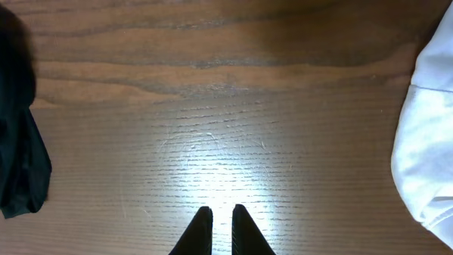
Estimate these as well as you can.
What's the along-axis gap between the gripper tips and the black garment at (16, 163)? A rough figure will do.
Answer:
Approx. 11 cm
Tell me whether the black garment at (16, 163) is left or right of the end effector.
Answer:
Left
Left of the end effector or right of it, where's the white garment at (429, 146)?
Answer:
Right
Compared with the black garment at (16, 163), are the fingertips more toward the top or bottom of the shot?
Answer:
Bottom
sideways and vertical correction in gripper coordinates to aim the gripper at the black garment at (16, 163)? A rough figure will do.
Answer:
18 cm left and 4 cm down
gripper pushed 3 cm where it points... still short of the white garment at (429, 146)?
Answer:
Yes
